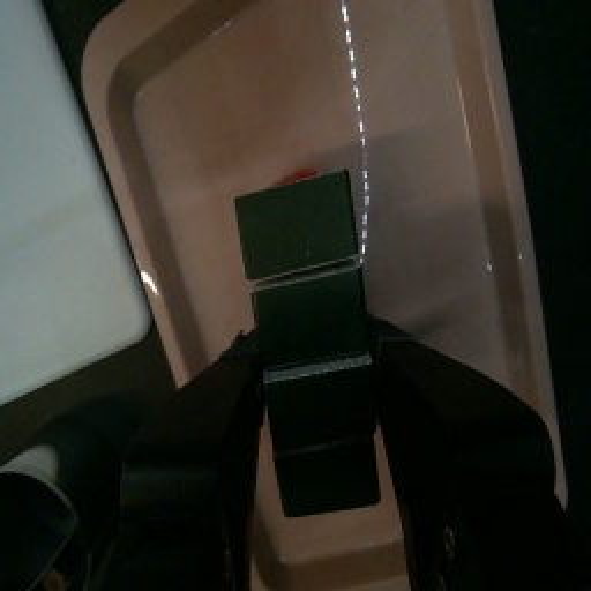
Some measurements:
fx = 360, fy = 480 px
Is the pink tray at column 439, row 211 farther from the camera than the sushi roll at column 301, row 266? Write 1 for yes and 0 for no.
1
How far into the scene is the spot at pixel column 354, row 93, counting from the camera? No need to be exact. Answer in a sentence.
From where the picture was taken, the spot at pixel column 354, row 93 is about 147 mm away.
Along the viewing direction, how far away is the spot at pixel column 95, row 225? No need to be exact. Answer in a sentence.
The spot at pixel column 95, row 225 appears at a camera distance of 158 mm.
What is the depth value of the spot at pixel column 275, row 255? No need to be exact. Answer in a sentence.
The range from the camera to the spot at pixel column 275, row 255 is 103 mm.
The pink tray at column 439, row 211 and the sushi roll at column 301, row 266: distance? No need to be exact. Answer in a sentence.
The estimated distance from the sushi roll at column 301, row 266 to the pink tray at column 439, row 211 is 81 mm.
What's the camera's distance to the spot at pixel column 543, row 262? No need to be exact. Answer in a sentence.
From the viewpoint of this photo, the spot at pixel column 543, row 262 is 157 mm away.
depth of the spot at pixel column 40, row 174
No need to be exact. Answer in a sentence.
The spot at pixel column 40, row 174 is at a depth of 154 mm.
